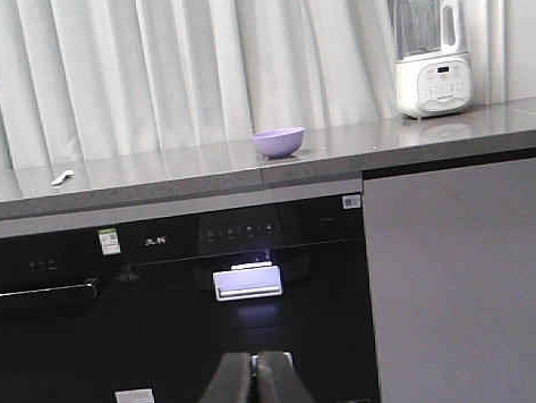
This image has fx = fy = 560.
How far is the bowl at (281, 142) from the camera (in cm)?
129.9
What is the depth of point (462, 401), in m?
1.439
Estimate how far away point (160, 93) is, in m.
1.846
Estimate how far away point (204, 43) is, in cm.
180.2
